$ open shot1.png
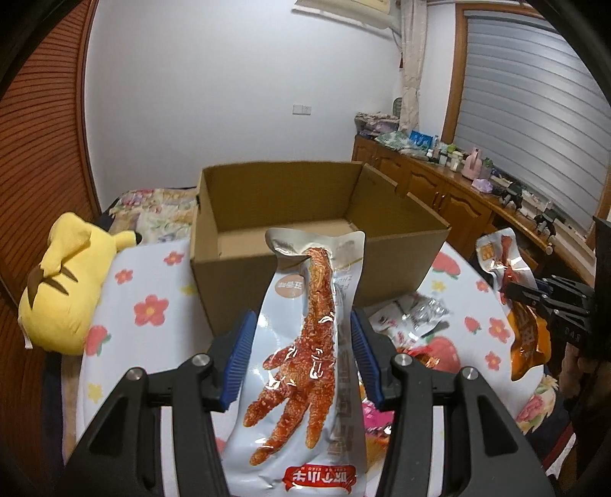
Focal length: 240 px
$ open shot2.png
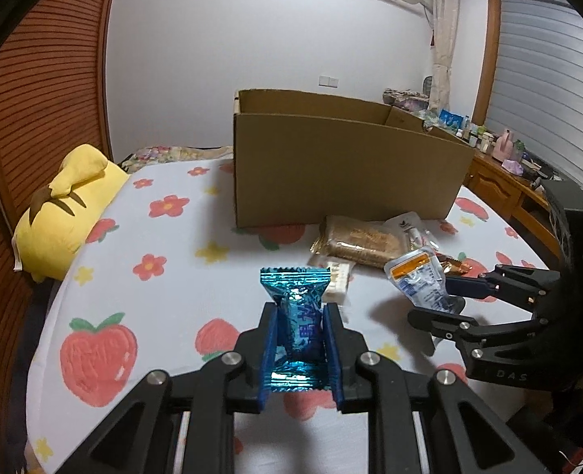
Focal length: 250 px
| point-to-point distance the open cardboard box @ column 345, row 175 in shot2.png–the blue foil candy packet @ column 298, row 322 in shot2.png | 183 mm |
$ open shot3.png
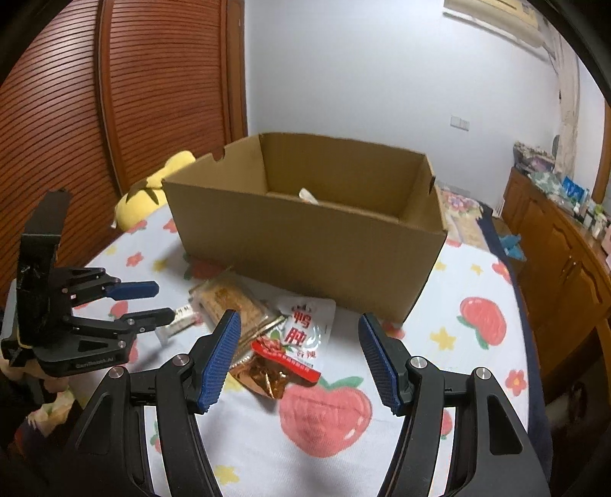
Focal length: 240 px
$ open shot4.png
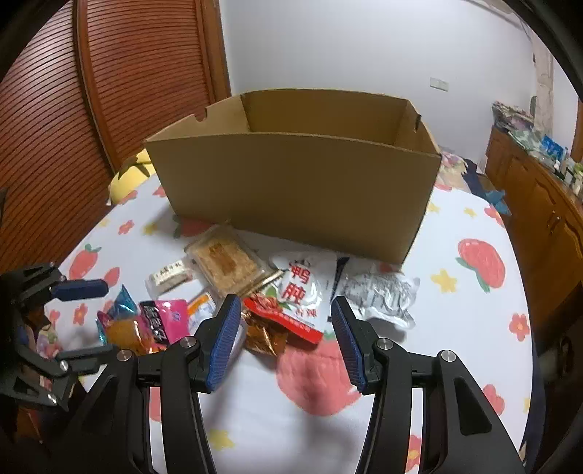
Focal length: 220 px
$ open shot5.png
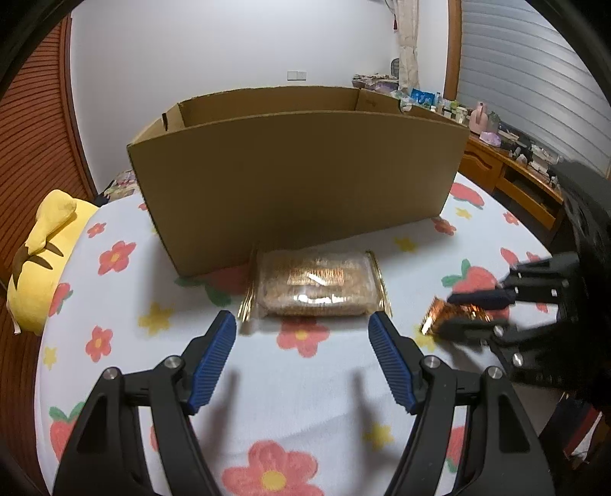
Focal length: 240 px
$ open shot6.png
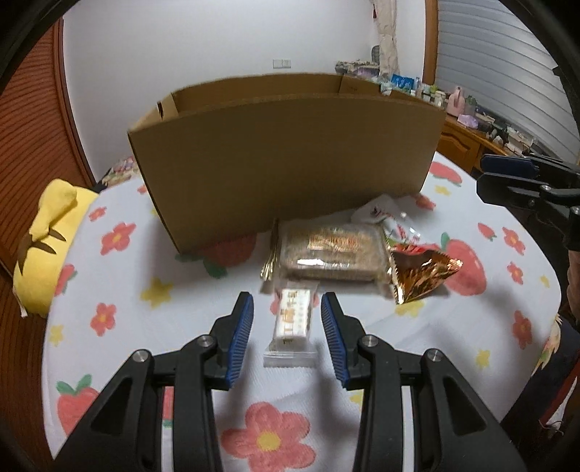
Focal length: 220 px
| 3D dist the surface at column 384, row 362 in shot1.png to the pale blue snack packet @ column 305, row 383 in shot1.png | 36 mm |
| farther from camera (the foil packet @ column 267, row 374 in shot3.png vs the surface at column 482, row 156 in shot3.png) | the surface at column 482, row 156 in shot3.png |
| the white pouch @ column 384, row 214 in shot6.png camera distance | 211 mm |
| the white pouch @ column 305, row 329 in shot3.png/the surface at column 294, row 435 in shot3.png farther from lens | the white pouch @ column 305, row 329 in shot3.png |
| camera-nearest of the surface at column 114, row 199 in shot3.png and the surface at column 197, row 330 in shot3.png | the surface at column 197, row 330 in shot3.png |
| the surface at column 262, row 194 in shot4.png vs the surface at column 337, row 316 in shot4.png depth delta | 104 mm |
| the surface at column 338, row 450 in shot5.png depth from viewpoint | 99 mm |
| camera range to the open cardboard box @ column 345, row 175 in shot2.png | 254 mm |
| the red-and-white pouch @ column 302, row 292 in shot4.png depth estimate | 190 mm |
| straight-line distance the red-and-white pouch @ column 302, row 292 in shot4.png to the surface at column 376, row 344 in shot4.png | 117 mm |
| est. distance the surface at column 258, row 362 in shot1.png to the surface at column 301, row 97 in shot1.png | 2185 mm |
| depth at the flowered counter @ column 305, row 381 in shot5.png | 133 mm |
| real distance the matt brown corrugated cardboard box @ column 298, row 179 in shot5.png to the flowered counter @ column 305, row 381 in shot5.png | 137 mm |
